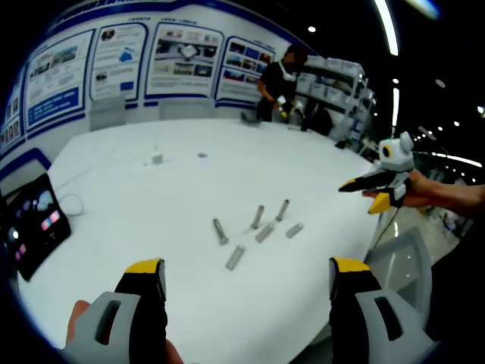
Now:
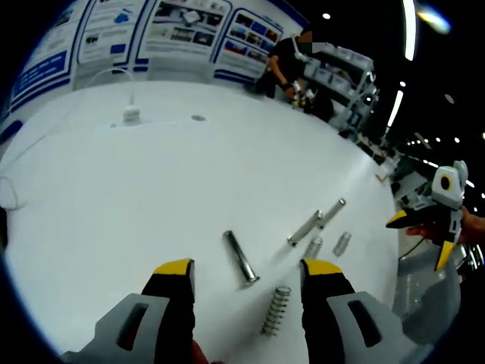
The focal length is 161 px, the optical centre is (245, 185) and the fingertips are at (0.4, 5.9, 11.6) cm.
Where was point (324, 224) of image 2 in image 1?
[281, 217]
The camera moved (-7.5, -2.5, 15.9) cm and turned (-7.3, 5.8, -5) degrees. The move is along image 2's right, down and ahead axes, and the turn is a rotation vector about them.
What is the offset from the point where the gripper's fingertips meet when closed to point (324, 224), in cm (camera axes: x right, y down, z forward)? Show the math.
Match in image 1: (281, 217)
Lens distortion: too large to triangulate
Depth by eye: about 21.8 cm
Right of the camera: about 12.0 cm
Down from the camera: about 5.9 cm
From the fingertips = (right, down, depth) - fingertips = (12.0, 5.9, 21.8) - (0.4, 5.9, 11.6) = (11.6, 0.0, 10.2) cm
Between the fingers? no
